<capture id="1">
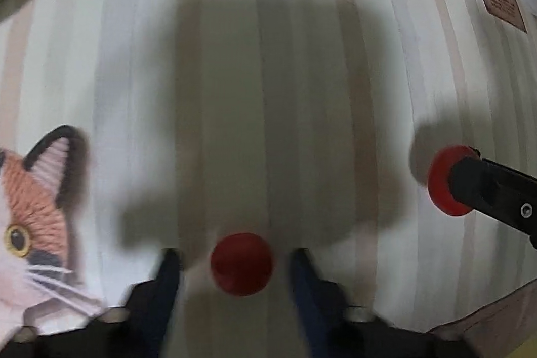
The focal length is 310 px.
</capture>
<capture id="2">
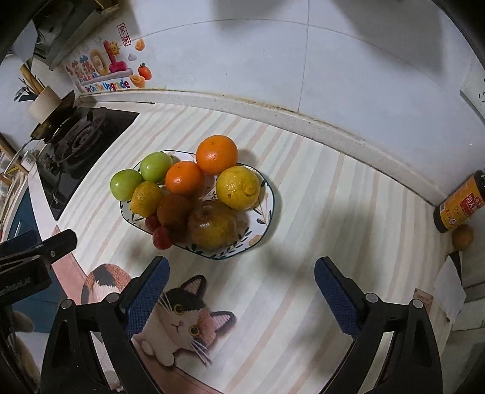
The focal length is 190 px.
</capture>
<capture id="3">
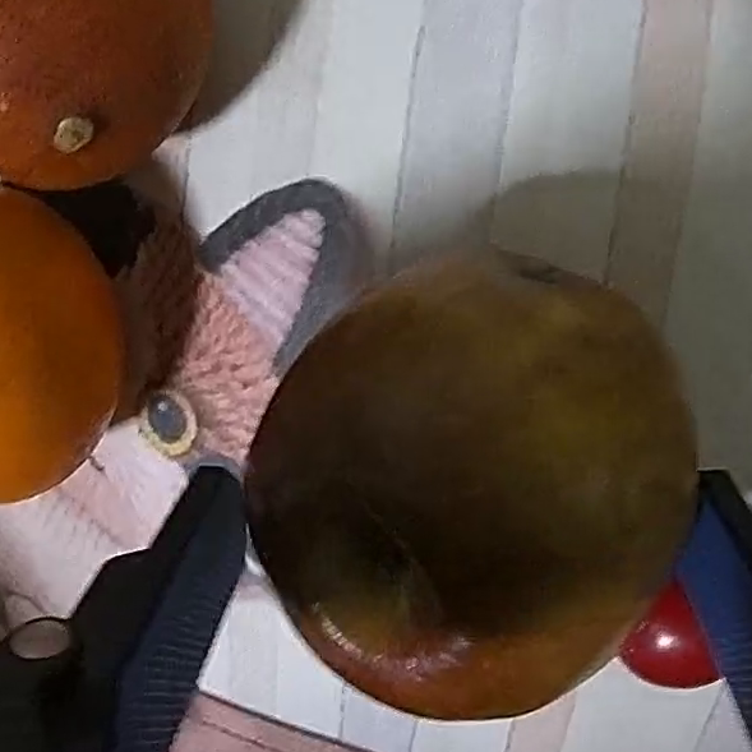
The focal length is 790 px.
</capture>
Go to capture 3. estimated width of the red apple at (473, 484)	56 mm
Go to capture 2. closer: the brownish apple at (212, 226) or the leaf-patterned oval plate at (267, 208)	the brownish apple
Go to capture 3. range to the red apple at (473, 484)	86 mm
